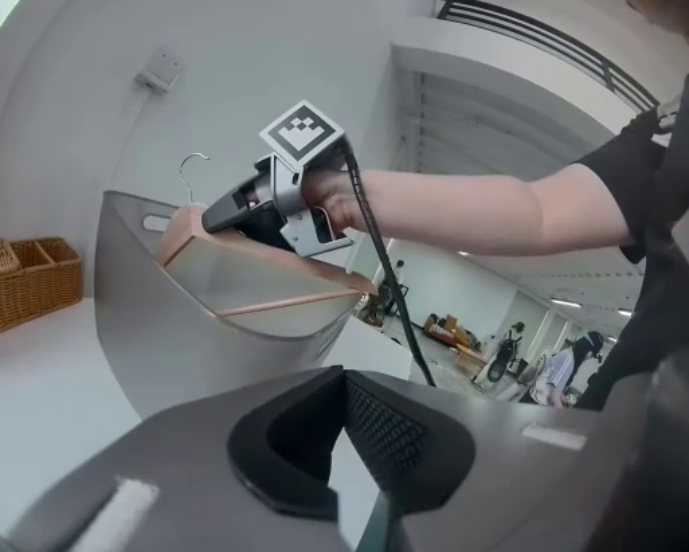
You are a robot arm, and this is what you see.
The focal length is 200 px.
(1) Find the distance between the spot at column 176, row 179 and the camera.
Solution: 413 mm
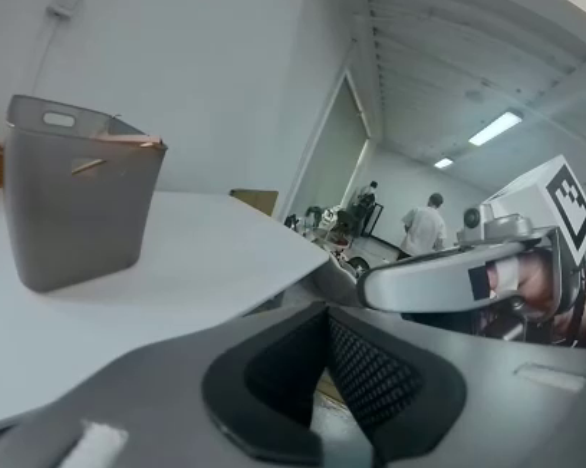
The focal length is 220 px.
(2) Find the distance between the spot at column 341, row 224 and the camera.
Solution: 4867 mm
